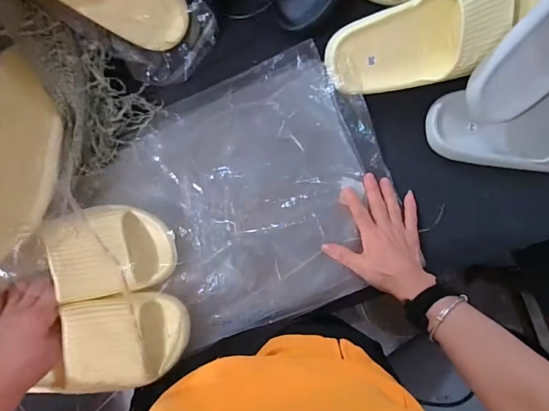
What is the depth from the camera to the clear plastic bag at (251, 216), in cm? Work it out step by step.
Edge pixels: (83, 204), (332, 84)
Real size across the view ≈ 35.0 cm
Size in pixels = sqrt((332 - 83)^2 + (204 - 84)^2) = 276 px
Focal length ≈ 400 px
Distance from the camera = focal length * real size / size in pixels = 400 * 35.0 / 276 = 50.7 cm
